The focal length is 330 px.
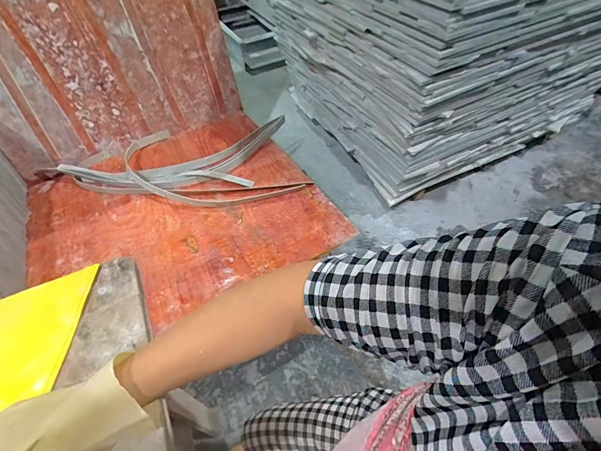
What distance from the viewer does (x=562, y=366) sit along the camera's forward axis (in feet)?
0.527

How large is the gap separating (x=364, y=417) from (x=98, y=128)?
59.80 inches

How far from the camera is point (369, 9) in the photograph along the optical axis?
1000 mm

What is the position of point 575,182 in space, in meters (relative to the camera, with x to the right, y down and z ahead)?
(1.327, -0.205, 1.593)

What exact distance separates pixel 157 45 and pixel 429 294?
153.5cm

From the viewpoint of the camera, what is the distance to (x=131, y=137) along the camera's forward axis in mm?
1499

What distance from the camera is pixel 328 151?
1.783m

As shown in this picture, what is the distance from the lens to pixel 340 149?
169.5 cm

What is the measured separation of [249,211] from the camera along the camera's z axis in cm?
120.4

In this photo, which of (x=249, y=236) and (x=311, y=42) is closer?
(x=249, y=236)

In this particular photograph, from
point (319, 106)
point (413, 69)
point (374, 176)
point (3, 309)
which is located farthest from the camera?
point (319, 106)

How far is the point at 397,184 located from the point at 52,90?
1425 mm

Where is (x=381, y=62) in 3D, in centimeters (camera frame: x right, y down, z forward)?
(26.2, -52.7, 106.6)

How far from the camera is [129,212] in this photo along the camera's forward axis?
124.5 centimetres

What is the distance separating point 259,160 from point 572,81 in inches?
56.71

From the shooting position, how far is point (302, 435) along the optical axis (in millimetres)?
537

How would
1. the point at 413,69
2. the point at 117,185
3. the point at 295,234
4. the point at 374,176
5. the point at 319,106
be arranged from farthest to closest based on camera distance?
1. the point at 319,106
2. the point at 374,176
3. the point at 117,185
4. the point at 295,234
5. the point at 413,69

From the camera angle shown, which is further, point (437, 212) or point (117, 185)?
point (437, 212)

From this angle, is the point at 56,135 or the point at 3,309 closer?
the point at 3,309

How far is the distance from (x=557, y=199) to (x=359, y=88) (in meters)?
1.118

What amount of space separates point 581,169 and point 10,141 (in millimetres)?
2577

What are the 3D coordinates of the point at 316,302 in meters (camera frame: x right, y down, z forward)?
(0.013, 0.063, 0.271)

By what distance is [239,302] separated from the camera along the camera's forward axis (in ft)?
0.941
